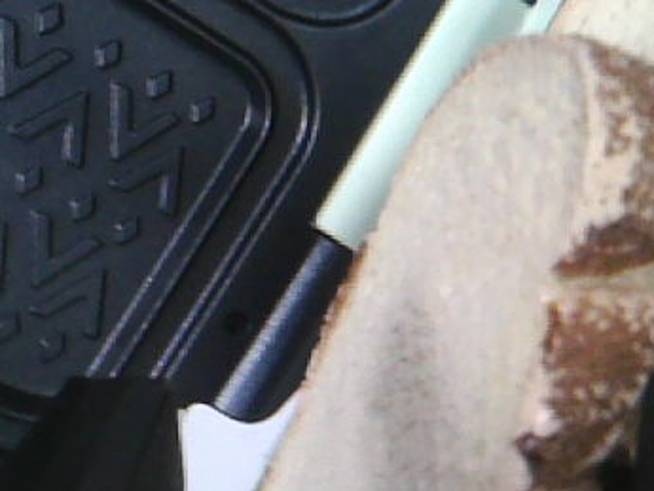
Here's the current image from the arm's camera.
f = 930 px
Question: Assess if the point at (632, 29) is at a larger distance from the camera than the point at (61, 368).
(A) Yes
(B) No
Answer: (B)

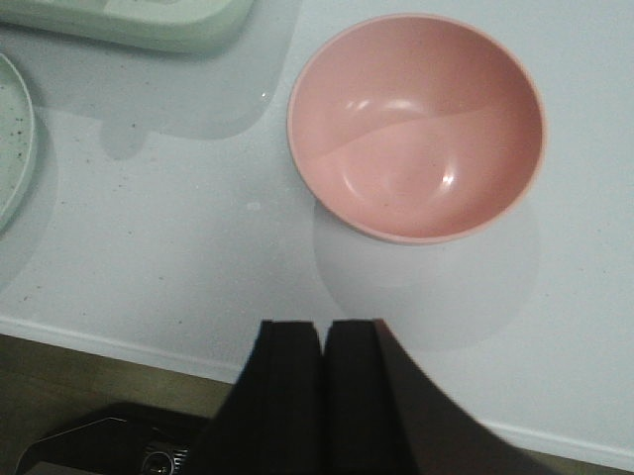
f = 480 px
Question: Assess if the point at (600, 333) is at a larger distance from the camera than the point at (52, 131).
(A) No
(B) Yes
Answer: (A)

